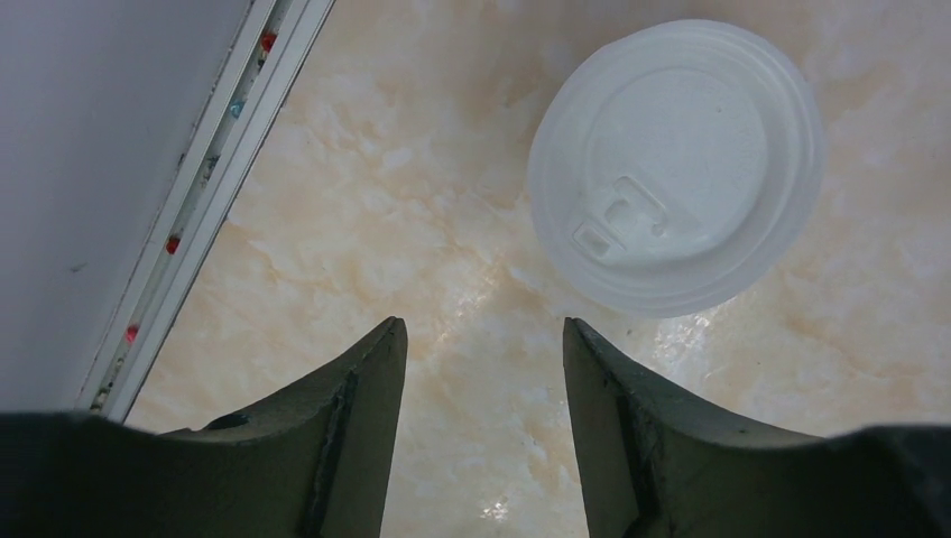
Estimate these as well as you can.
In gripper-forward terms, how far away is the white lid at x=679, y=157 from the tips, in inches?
About 2.0 in.

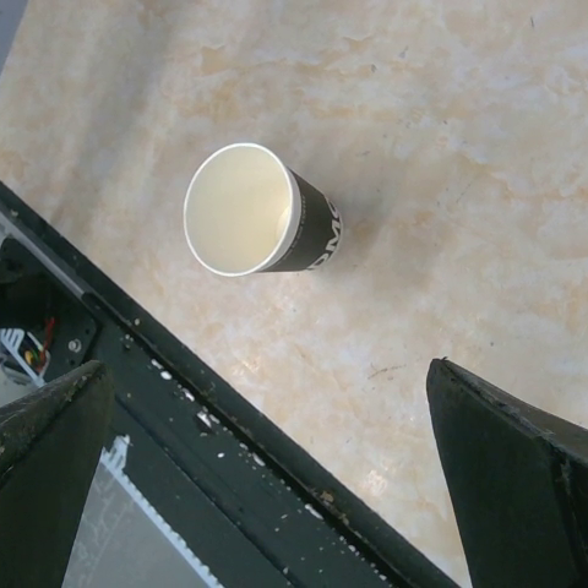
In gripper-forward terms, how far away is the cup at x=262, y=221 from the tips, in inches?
About 9.8 in.

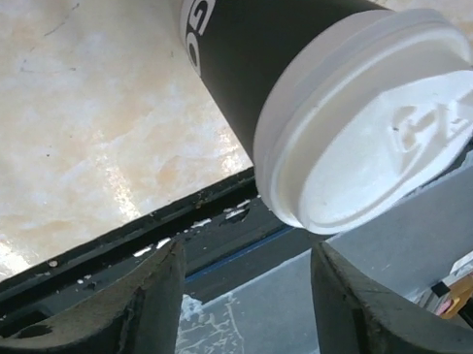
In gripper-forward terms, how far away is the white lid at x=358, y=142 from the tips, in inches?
About 0.5 in.

